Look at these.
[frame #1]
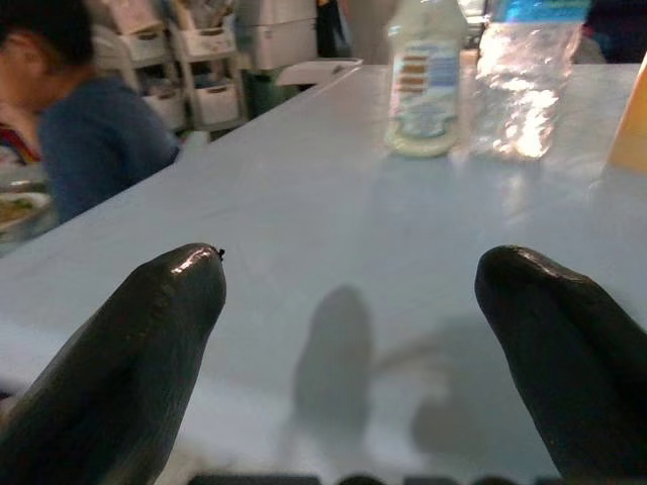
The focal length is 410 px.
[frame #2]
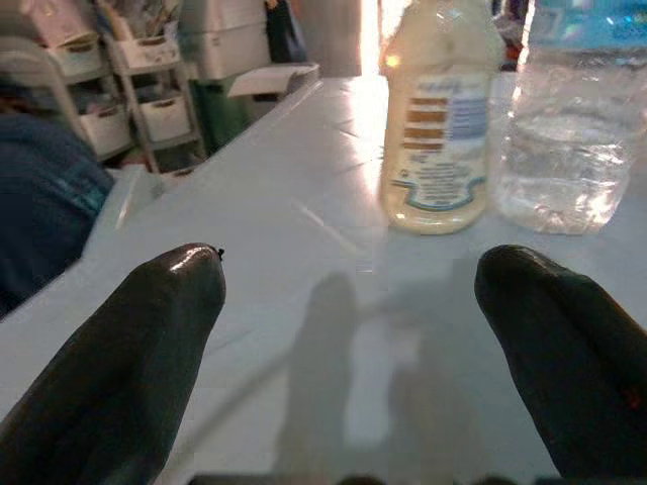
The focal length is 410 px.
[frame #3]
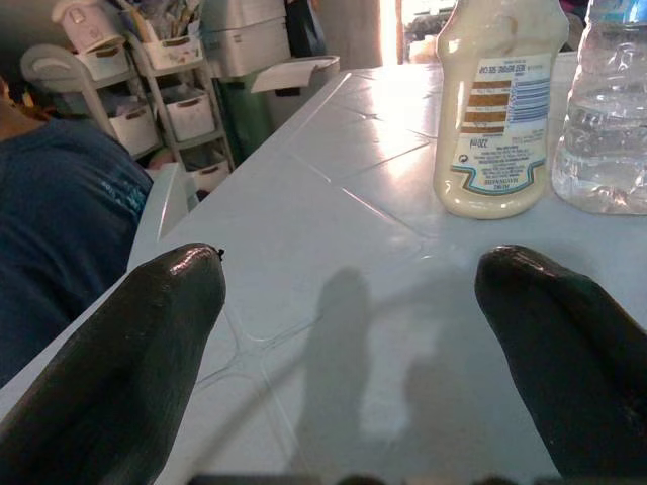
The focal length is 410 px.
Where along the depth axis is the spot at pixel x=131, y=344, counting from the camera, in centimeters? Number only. 6.2
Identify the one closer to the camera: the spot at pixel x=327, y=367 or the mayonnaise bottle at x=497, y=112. spot at pixel x=327, y=367
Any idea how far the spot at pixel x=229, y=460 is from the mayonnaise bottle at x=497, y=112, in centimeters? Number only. 18.9
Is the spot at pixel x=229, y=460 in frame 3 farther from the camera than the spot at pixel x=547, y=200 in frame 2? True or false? False.
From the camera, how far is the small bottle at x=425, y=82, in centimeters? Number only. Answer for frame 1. 29.2
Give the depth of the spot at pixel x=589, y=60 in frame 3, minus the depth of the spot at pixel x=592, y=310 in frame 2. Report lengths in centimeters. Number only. 13.5
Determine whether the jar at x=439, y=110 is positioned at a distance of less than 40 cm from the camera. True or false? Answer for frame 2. True.
